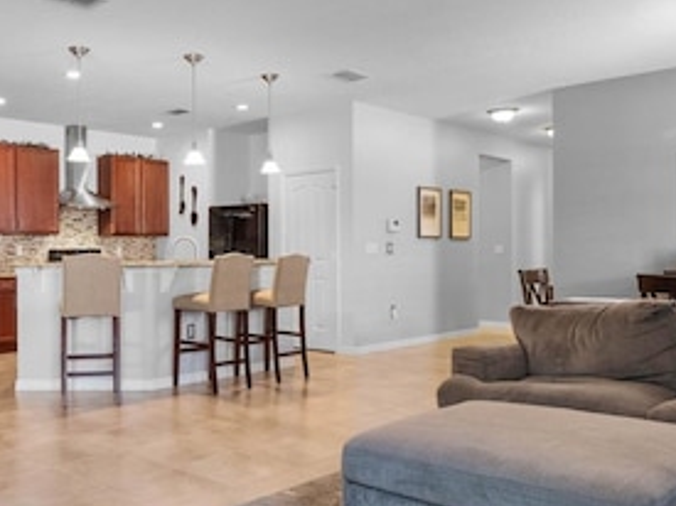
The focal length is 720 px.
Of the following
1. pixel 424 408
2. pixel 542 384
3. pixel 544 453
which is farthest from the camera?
pixel 424 408

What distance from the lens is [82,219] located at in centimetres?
870

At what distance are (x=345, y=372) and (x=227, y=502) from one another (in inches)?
145

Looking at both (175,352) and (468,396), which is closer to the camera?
(468,396)

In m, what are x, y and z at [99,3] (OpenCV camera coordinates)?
(-1.56, -1.62, 4.57)

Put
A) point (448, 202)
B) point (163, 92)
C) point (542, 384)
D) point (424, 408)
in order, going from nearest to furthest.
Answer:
1. point (542, 384)
2. point (424, 408)
3. point (163, 92)
4. point (448, 202)

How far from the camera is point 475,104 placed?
27.5 feet

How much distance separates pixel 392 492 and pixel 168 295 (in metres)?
3.81

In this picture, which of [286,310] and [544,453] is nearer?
[544,453]

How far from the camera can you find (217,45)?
221 inches

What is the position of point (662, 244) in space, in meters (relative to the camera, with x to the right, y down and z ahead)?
(2.81, -0.06, 7.08)

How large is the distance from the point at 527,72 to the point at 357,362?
3102 mm

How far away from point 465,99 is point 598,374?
15.9 ft

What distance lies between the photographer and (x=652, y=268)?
7119mm

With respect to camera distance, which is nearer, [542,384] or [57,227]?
[542,384]

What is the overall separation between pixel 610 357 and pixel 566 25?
2844mm

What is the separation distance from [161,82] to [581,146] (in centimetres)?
408

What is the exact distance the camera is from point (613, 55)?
651 centimetres

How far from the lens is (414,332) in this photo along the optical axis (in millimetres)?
8883

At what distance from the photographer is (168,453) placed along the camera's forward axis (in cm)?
374

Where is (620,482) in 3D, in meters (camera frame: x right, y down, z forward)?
(0.75, 0.63, 2.12)

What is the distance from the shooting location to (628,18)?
18.2 ft

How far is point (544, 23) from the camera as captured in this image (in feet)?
18.2
